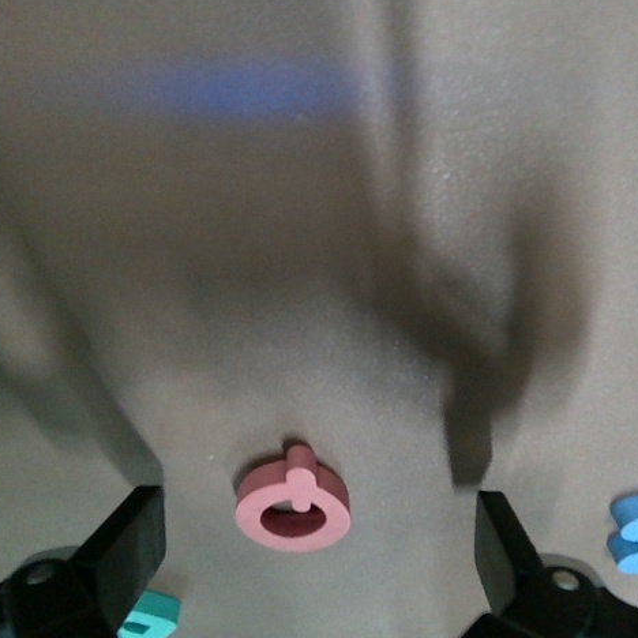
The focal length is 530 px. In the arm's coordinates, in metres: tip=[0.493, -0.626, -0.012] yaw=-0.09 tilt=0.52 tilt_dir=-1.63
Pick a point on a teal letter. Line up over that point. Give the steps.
Teal letter: pixel (149, 616)
Going straight down, the gripper lands at: (321, 516)
Offset right in the image ≈ -0.061 m
Offset up in the image ≈ -0.043 m
Image right, in the arm's axes = (cos(yaw), sin(yaw)) = (cos(-0.09), sin(-0.09)) = (0.996, -0.090)
Image up, in the arm's axes = (-sin(yaw), cos(yaw)) = (0.090, 0.996)
Move = offset right × image right + offset up × image up = -0.061 × (0.996, -0.090) + (-0.043) × (0.090, 0.996) = (-0.065, -0.037) m
Goal = tip + move = (0.493, -0.626) + (-0.065, -0.037) = (0.428, -0.663) m
Length of the move = √((-0.065)² + (-0.037)²) = 0.075 m
Lined up before moving (within 0.02 m)? 0.075 ≥ 0.02, so no
